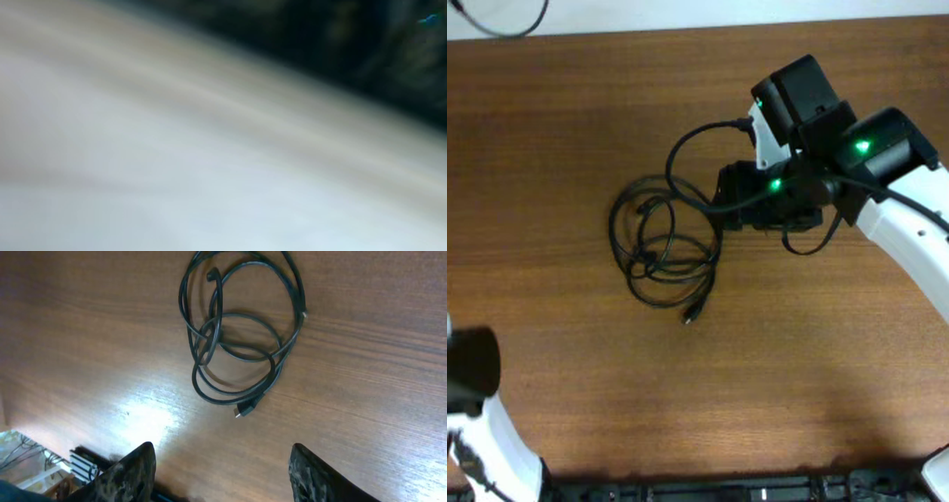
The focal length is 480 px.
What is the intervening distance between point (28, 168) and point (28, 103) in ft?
0.207

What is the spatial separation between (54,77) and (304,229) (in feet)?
0.706

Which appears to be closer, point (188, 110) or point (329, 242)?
point (188, 110)

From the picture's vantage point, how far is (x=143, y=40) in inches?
14.39

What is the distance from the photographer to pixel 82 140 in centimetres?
37.6

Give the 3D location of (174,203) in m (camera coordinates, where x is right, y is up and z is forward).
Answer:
(-0.038, -0.063, 0.392)

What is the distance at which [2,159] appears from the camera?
0.405 meters

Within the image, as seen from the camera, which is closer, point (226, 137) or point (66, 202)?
point (226, 137)

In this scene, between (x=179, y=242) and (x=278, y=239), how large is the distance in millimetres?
87

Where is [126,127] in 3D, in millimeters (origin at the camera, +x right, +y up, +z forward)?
(-68, -1, 362)

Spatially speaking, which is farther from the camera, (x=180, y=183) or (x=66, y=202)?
(x=66, y=202)

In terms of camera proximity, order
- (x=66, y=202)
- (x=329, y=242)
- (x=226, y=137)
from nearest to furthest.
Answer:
(x=226, y=137) → (x=329, y=242) → (x=66, y=202)

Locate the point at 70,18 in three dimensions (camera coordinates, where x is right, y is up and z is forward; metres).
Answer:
(-0.108, 0.076, 0.365)

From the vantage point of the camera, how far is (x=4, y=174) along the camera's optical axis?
1.359ft

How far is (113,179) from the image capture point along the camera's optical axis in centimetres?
39.1

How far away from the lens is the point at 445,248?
0.356 m

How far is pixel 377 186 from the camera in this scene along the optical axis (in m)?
0.349

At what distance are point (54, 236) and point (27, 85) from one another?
0.153m

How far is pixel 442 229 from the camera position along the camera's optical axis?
34.6 cm

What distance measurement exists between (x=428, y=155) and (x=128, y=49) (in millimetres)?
242

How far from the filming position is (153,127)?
0.354m

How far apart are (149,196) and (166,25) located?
13.4cm

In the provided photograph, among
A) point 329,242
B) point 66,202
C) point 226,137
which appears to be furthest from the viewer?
point 66,202
